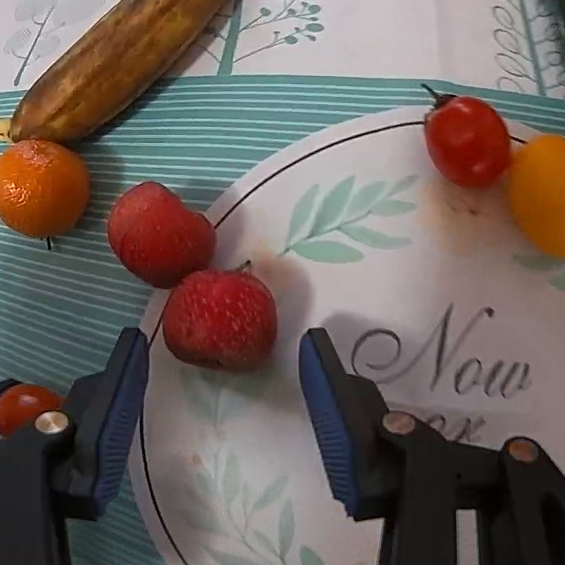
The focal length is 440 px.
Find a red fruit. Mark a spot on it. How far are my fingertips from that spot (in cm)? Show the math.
Where the fingertips would meet: pixel (226, 345), depth: about 12.9 cm
Red fruit: pixel (163, 240), depth: about 12.7 cm
Forward = object depth - fingertip depth = 12.7 - 12.9 = -0.2 cm
Right of the fingertips: about -1.9 cm
Down from the fingertips: about -3.2 cm
Distance = sqrt(forward^2 + right^2 + down^2) = sqrt((-0.2)^2 + (-1.9)^2 + (-3.2)^2) = 3.7 cm
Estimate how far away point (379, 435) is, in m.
0.07
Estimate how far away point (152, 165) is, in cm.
17.1
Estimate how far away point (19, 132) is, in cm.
17.2
